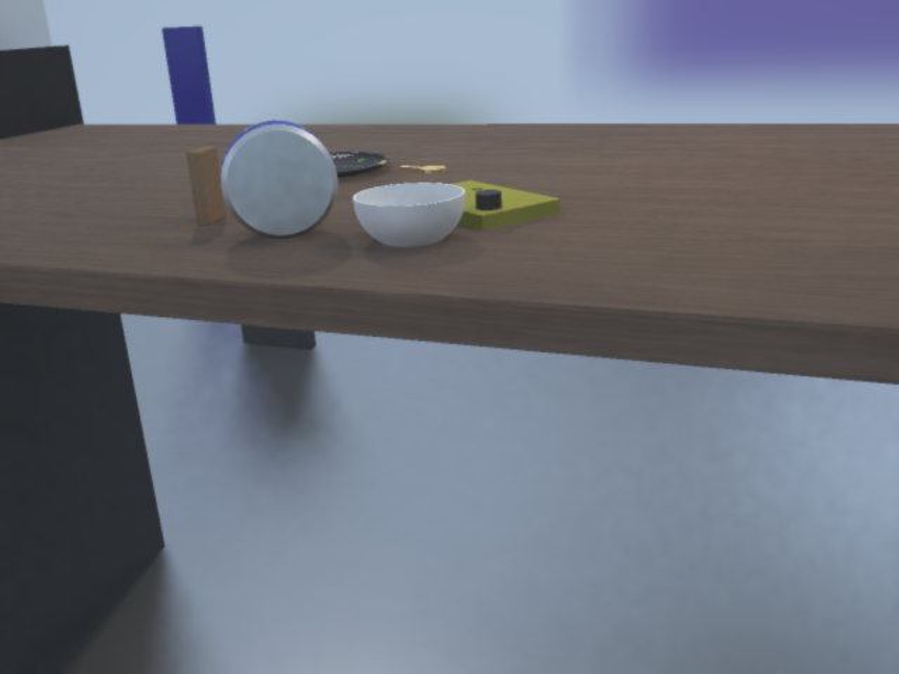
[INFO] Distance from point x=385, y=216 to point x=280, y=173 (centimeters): 9.6
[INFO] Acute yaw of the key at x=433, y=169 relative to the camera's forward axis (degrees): 65
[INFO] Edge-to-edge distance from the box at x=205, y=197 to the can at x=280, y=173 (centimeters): 4.7
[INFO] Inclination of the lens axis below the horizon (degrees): 21
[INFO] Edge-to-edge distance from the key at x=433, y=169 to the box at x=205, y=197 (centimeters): 23.1
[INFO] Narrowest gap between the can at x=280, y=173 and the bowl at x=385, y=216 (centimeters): 2.0
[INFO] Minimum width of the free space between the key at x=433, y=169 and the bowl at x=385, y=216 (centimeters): 22.4
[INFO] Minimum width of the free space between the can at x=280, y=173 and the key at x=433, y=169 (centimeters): 22.3
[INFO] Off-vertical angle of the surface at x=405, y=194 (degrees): 8
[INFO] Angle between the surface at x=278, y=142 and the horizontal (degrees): 90
